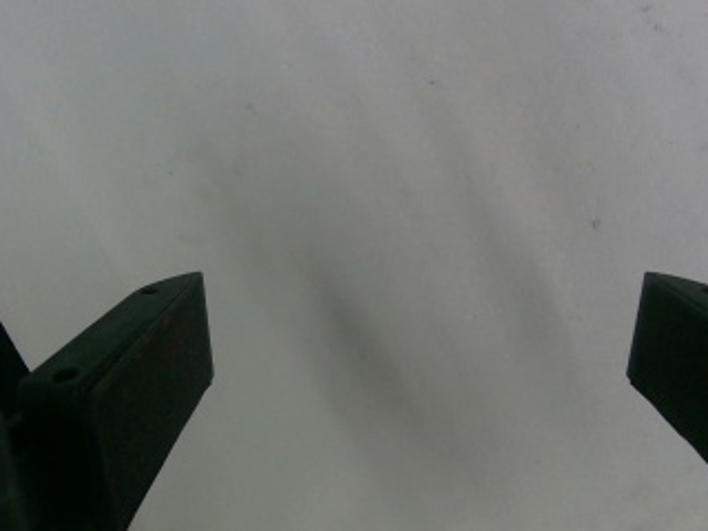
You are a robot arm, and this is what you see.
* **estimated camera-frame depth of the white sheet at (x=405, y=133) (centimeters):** 13.3
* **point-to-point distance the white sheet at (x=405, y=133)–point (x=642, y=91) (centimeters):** 6.5
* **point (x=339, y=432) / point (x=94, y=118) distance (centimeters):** 11.5
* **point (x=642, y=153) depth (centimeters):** 12.8
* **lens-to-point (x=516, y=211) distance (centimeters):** 13.3
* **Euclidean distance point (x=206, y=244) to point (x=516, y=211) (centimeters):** 8.9
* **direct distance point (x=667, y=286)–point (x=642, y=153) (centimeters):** 6.3
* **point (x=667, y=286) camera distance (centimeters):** 8.2
